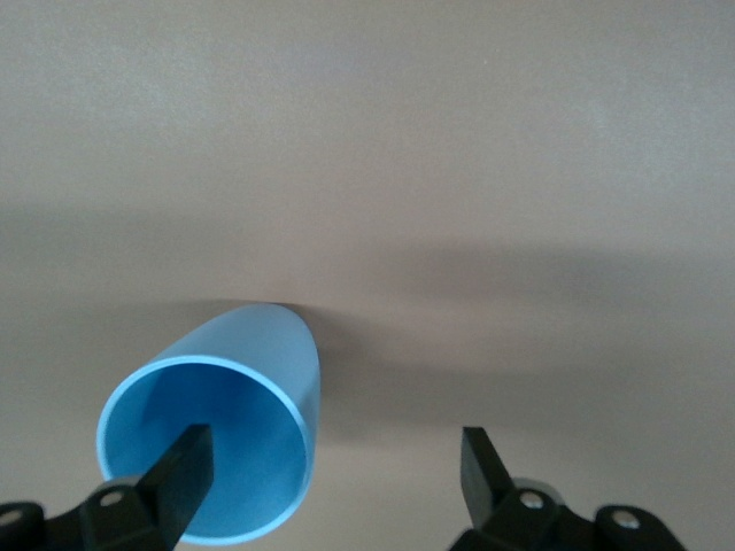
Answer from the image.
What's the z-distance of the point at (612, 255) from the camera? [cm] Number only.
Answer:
24.9
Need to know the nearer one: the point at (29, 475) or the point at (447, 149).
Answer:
point at (447, 149)
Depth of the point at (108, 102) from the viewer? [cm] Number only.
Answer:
23.0
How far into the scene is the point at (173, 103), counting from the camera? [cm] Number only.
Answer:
23.0
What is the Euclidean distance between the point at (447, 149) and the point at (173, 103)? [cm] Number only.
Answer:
14.5
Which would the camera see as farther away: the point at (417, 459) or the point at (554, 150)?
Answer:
point at (417, 459)
